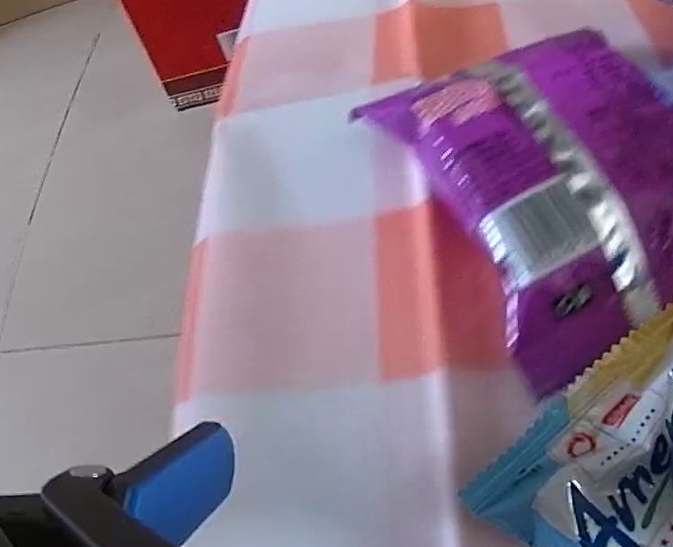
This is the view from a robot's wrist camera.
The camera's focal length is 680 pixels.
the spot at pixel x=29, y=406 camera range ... 0.548 meters
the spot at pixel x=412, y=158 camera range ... 0.214 meters
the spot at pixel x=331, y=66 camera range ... 0.253 meters
